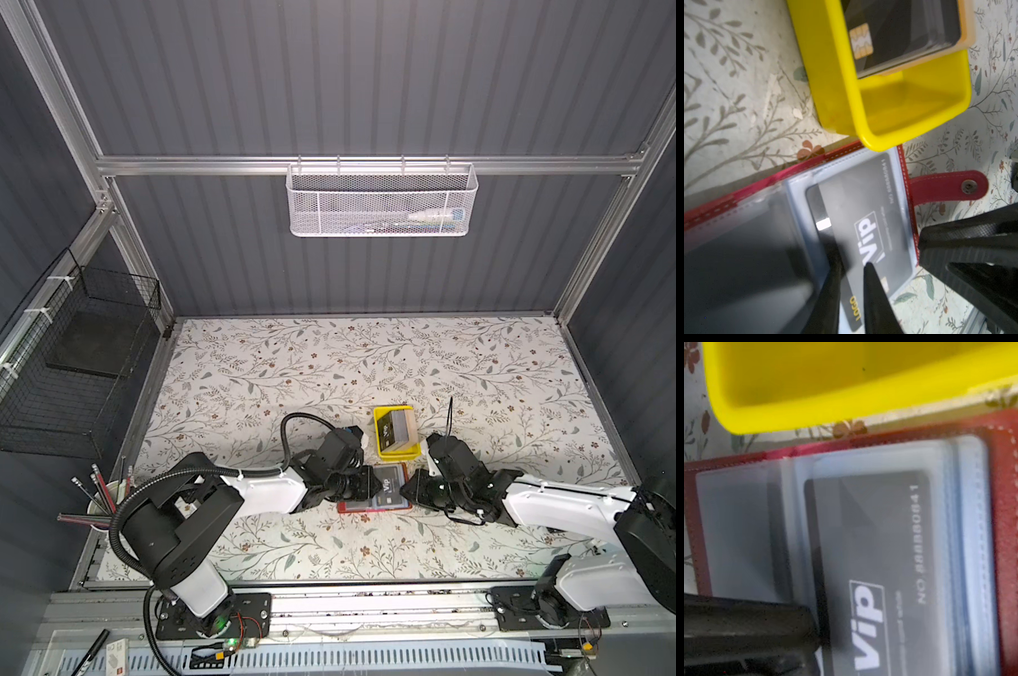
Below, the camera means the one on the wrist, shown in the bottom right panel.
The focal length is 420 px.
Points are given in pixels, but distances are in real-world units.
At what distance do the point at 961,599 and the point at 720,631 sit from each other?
0.072 meters

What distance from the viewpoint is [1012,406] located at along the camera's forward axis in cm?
9.1

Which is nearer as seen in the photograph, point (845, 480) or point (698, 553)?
point (845, 480)

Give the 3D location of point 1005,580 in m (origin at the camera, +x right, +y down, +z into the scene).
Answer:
(0.034, 0.015, 0.087)

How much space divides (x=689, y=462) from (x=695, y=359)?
42 millimetres

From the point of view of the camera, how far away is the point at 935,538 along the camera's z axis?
9.5 centimetres

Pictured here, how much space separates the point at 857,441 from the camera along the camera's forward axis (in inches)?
4.83

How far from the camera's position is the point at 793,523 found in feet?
0.457

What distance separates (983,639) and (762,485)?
90mm

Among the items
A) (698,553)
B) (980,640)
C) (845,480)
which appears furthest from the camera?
(698,553)

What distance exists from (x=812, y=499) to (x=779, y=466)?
0.059 feet

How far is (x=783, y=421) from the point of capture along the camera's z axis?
8.6 cm

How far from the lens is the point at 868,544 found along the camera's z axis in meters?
0.114

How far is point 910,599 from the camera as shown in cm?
10.3

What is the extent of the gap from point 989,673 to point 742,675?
65 mm

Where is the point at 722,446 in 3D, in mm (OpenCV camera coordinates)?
(-50, -24, 192)

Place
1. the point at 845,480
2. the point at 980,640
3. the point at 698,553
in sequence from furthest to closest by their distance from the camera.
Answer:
the point at 698,553, the point at 845,480, the point at 980,640

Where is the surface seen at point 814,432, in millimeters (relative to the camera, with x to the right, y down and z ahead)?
(-10, -23, 144)

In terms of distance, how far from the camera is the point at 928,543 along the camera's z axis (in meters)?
0.097

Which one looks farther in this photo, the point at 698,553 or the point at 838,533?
the point at 698,553

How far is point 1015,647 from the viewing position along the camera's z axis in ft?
0.284
